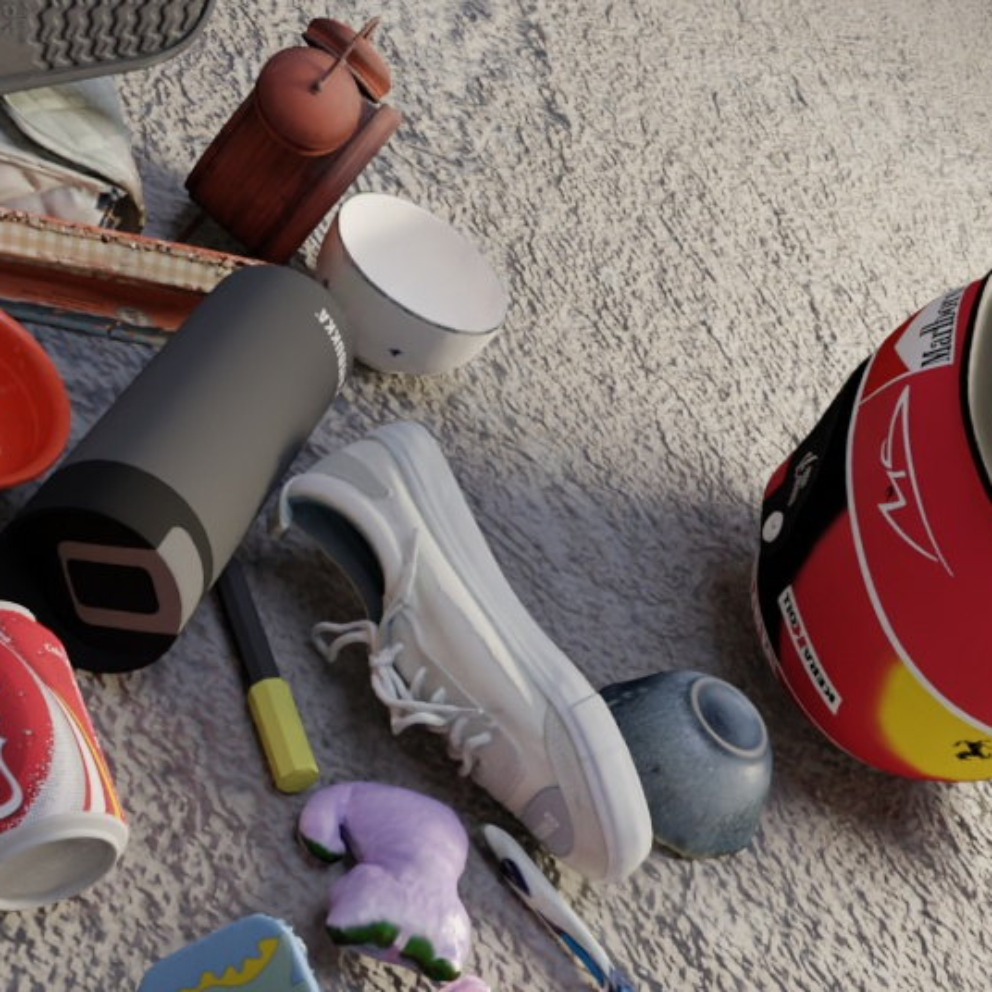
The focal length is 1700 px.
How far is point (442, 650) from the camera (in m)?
0.741
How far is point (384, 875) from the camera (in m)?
0.695
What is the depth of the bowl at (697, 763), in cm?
87.4
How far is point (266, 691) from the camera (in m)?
0.756
